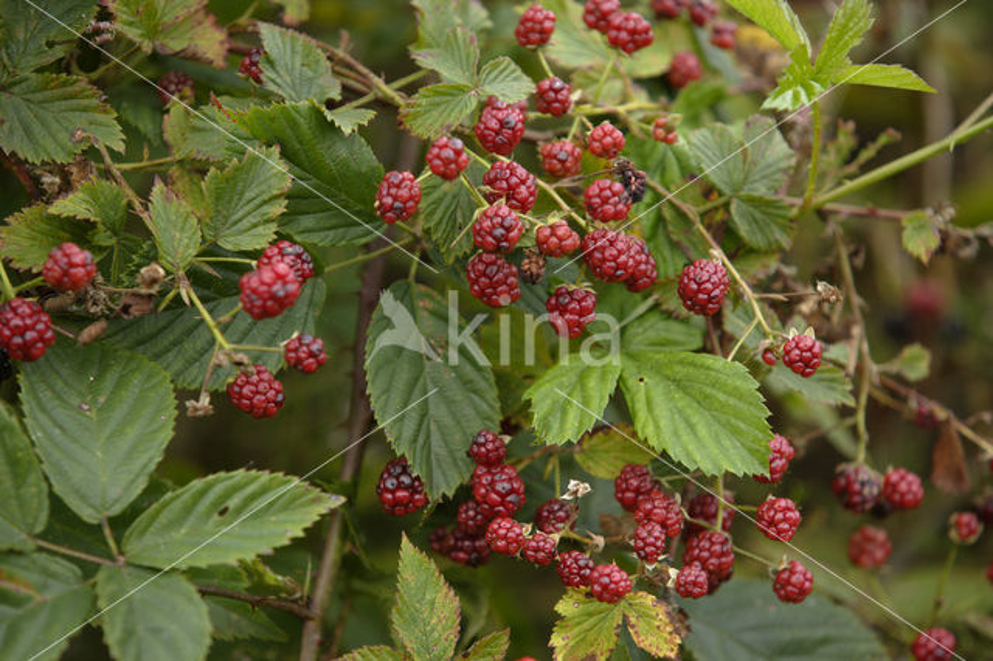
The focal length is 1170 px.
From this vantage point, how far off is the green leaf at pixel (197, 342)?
0.329 m
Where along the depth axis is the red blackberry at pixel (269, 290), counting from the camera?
0.293 m
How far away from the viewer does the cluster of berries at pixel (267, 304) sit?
0.294 m
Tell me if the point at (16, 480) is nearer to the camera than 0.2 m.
no
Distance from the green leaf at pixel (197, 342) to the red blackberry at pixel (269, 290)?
0.047 m
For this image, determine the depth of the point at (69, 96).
0.329 m
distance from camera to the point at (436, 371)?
0.335 m
